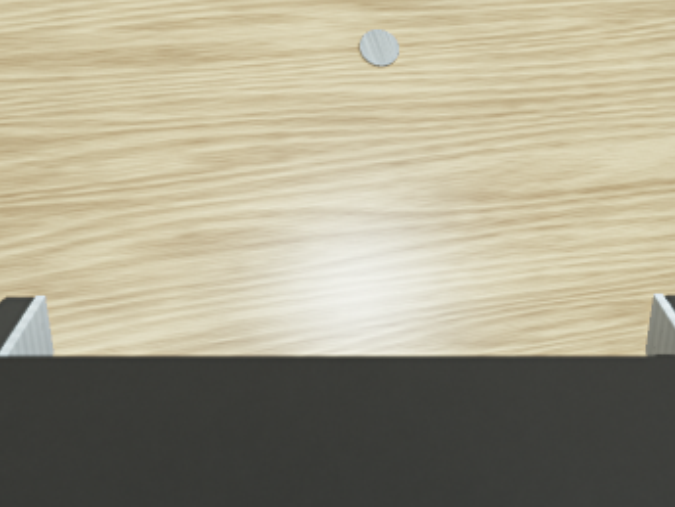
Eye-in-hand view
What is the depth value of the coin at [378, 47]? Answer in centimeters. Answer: 40.2 centimeters.
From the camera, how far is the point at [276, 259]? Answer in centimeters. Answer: Around 37.0 centimeters.
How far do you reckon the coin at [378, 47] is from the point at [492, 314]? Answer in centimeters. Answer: 13.3 centimeters
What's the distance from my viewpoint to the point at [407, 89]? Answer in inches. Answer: 15.8 inches, roughly.
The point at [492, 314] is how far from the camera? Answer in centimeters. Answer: It's about 38.2 centimeters away.
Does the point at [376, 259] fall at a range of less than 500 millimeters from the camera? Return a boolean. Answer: True
